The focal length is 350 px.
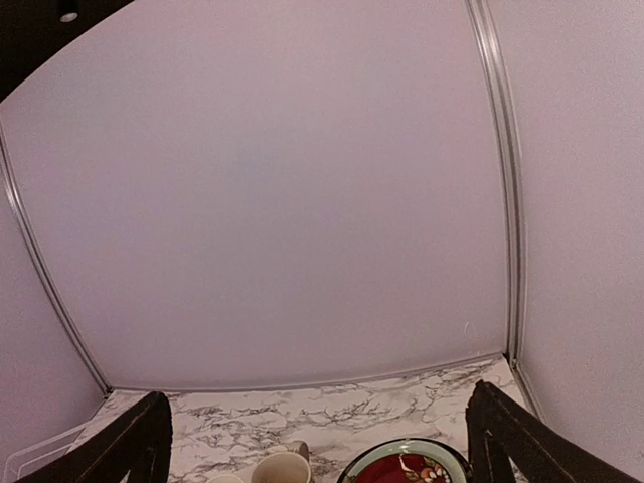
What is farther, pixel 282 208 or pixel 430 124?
pixel 282 208

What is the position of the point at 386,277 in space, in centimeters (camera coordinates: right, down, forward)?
(14.5, 7.6, 67.8)

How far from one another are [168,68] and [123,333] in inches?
27.17

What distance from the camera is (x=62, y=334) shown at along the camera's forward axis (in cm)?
84.0

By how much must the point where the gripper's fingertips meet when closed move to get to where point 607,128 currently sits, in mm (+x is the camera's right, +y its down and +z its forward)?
(306, -168, 166)

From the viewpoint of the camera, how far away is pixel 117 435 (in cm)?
6.6

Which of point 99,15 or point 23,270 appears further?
point 99,15

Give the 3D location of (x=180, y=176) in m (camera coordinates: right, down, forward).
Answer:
(-0.269, -0.126, 0.659)

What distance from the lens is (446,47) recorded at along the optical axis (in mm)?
515

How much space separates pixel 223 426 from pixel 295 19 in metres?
0.851

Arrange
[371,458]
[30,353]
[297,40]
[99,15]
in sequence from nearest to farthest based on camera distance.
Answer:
1. [371,458]
2. [297,40]
3. [30,353]
4. [99,15]

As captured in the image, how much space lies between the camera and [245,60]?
0.565m

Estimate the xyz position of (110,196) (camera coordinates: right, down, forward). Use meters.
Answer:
(-0.465, -0.096, 0.696)

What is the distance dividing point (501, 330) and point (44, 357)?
3.962 feet

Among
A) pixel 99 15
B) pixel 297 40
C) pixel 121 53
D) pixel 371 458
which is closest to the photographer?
pixel 371 458

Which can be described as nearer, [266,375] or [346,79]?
[346,79]

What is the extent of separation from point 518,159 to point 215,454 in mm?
831

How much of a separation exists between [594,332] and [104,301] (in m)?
1.046

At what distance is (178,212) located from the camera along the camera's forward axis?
2.254 ft

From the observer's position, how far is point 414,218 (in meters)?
0.631

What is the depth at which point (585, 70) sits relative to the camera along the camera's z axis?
26.7 cm

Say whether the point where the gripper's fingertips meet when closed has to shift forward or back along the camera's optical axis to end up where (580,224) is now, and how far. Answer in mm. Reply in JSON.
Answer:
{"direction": "forward", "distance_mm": 270}

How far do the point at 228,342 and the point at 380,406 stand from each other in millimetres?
379

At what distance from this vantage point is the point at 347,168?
61.3cm

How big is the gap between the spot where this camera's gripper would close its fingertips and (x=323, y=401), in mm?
693

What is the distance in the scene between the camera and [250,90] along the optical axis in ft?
1.916

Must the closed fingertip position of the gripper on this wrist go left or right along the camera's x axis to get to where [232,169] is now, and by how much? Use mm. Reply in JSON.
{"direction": "left", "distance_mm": 155}
